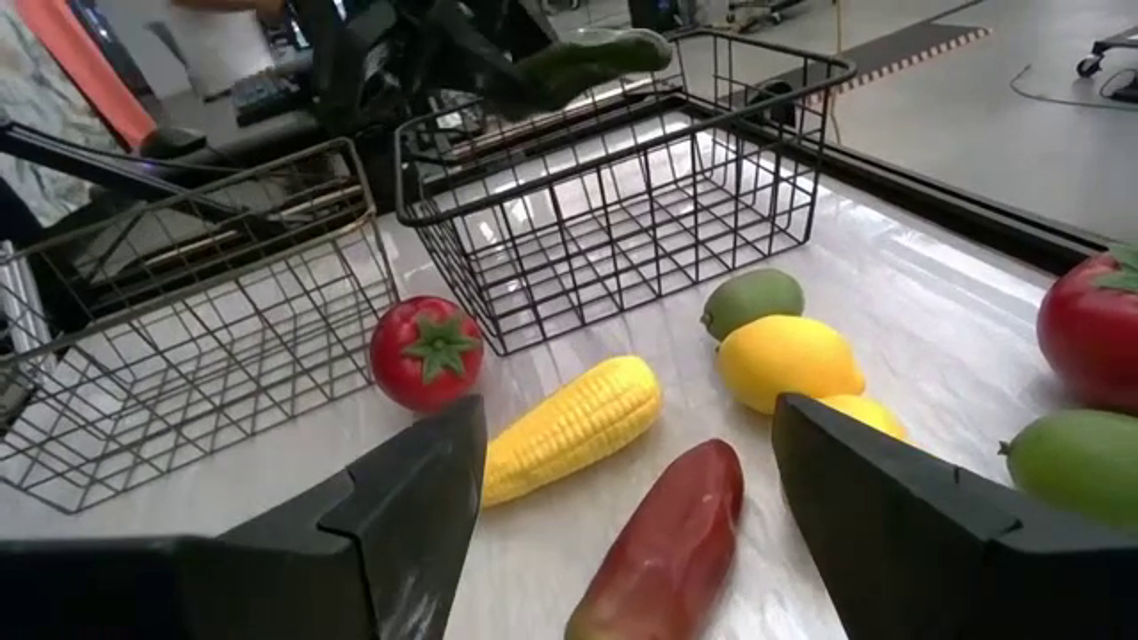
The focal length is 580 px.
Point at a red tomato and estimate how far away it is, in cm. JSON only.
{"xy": [427, 349], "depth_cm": 34.0}
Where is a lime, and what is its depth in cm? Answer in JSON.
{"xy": [751, 297], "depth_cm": 33.0}
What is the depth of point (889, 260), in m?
0.39
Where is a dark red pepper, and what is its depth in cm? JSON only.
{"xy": [667, 532], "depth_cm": 23.0}
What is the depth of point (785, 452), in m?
0.10
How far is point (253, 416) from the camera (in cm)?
41.9
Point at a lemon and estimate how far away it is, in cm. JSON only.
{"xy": [788, 361], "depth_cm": 27.9}
